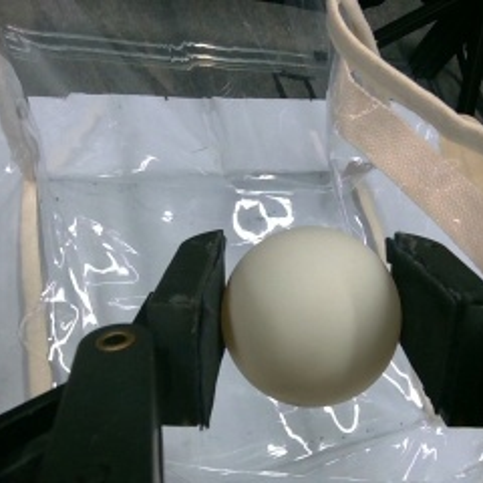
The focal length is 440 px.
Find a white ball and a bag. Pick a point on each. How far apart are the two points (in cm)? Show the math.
White ball: at (310, 298), depth ≈ 8.4 cm
Bag: at (33, 196), depth ≈ 28.2 cm
Difference in the image plane ≈ 16.7 cm
Depth difference = 28.2 - 8.4 = 19.8 cm
Distance = √(difference in the image plane² + depth difference²) = √(16.7² + 19.8²) = 25.9 cm
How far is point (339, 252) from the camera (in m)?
0.09
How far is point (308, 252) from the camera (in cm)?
9.1
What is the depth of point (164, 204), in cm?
30.5
